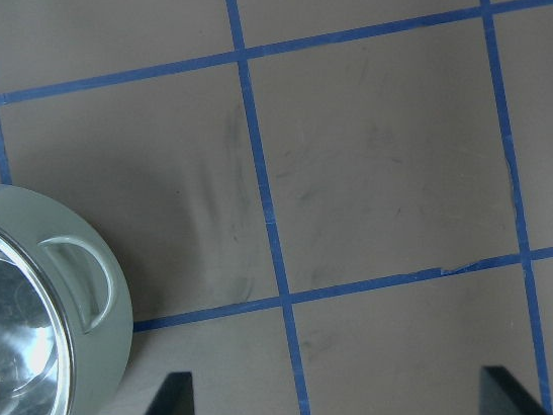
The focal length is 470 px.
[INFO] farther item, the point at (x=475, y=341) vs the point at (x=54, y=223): The point at (x=475, y=341)
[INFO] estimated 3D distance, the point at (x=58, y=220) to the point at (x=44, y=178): 3in
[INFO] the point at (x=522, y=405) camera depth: 5in
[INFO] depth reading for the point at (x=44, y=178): 18in
